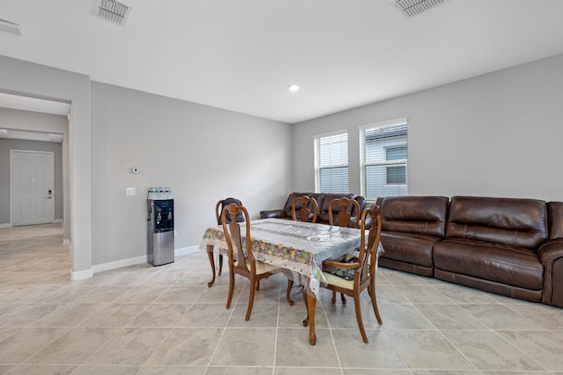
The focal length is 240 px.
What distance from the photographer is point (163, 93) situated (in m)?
4.00

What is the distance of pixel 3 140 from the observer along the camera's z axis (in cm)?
692

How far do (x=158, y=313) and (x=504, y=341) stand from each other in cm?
296

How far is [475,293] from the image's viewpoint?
2.67m

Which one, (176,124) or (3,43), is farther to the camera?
(176,124)

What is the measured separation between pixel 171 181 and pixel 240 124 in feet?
6.25

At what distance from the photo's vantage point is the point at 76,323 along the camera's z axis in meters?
2.13

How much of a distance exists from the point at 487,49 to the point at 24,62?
5510 millimetres

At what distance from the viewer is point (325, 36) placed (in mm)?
2513

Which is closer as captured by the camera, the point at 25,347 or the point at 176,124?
the point at 25,347

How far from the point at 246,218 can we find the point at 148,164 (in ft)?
8.96

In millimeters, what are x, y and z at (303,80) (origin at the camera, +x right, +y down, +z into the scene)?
(316, -1591, 3561)

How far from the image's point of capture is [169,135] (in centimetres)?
415

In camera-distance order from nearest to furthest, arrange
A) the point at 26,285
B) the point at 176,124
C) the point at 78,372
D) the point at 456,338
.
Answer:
1. the point at 78,372
2. the point at 456,338
3. the point at 26,285
4. the point at 176,124

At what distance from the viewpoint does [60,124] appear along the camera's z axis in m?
5.01

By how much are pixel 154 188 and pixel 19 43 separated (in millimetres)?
2175

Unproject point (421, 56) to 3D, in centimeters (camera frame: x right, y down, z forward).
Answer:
(171, -160, 296)

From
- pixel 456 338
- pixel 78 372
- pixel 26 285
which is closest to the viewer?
pixel 78 372

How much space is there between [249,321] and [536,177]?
13.0ft

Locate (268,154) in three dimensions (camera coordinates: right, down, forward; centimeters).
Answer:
(-33, -79, 567)

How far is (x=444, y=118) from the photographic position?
152 inches

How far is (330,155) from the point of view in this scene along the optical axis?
218 inches
